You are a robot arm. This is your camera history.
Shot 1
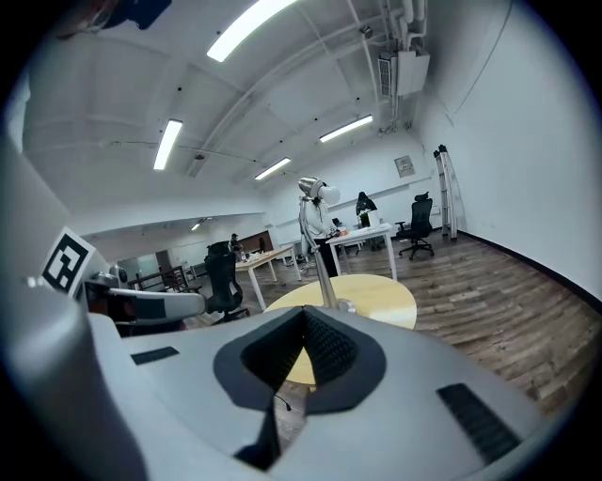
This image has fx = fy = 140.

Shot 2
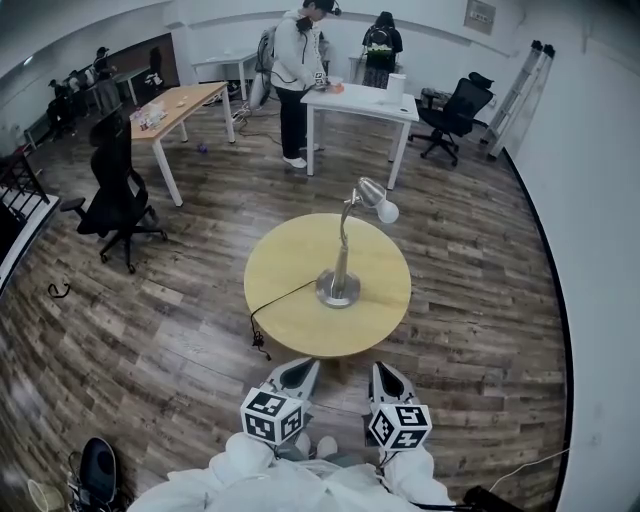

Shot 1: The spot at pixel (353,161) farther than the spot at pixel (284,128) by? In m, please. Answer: 1.0 metres
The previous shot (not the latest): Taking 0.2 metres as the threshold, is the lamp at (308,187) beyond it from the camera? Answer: Yes
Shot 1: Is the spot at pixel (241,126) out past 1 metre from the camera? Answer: Yes
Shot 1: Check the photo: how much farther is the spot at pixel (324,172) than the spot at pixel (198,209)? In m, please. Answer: 1.0 metres
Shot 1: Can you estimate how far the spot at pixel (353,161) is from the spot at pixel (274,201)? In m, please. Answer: 3.3 metres
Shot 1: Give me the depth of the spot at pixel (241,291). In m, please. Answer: 1.8 metres
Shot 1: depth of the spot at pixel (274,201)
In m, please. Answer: 5.7 metres
